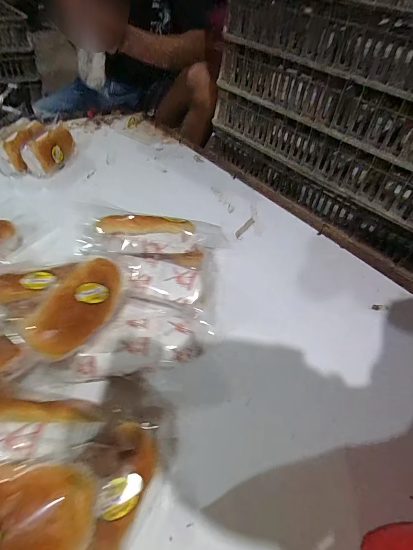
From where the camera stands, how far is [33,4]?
0.991 metres

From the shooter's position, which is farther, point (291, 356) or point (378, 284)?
point (378, 284)

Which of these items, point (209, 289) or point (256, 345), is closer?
point (256, 345)

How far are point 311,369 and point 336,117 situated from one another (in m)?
0.441

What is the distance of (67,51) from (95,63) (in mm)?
785

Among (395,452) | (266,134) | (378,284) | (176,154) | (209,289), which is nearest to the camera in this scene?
(395,452)

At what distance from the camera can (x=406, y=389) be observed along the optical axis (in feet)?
1.328

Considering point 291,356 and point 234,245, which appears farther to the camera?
point 234,245

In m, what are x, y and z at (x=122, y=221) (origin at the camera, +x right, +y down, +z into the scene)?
(-0.117, -0.073, 0.422)

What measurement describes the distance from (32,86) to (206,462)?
57.52 inches

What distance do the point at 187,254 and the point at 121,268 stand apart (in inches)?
3.70

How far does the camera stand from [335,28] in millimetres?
484

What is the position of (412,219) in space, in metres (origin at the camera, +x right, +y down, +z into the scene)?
(0.358, -0.096, 0.532)

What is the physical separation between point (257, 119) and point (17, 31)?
100.7cm

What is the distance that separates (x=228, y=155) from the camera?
2.478 ft

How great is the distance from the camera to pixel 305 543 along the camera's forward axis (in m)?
0.286

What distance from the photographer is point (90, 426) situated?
0.872 feet

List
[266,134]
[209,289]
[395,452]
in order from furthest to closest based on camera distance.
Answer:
[266,134] > [209,289] > [395,452]

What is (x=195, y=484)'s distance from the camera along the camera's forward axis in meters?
0.302

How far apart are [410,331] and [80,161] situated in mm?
737

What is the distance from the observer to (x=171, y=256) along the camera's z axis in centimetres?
43.6

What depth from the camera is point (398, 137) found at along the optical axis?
0.490 meters

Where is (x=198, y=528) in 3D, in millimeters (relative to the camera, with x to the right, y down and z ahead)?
(-8, 233, 281)
